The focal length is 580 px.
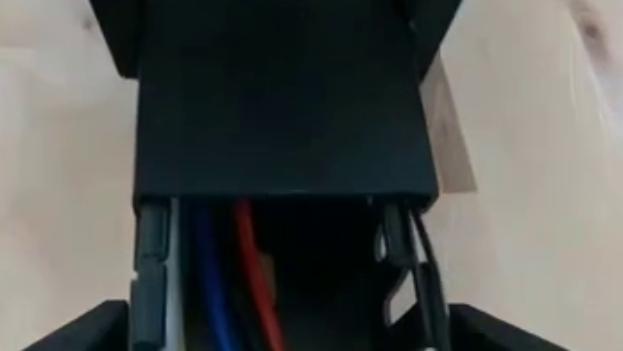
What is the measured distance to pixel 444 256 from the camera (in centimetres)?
14.7

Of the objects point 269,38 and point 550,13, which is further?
point 550,13

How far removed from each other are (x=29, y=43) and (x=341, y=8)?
0.096 m

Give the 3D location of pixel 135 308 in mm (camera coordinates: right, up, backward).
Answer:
(-27, -20, -84)

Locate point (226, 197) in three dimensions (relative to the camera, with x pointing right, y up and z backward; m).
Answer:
(-0.014, -0.004, -0.093)

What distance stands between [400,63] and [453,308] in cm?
4.5

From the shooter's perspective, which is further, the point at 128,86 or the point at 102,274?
the point at 128,86

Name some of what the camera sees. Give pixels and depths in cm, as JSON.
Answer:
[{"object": "black cover", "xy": [283, 49], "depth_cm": 10.9}]

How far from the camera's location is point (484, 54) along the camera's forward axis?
183 mm

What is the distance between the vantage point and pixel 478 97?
0.174 metres

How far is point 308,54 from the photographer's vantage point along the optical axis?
10.9cm

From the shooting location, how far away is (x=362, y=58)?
11.0cm

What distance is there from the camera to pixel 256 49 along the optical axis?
4.27 inches

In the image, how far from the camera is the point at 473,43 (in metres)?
0.184

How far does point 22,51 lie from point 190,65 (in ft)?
0.267

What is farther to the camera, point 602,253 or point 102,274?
point 602,253

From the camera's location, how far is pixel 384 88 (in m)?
0.107

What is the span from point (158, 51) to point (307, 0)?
0.031 m
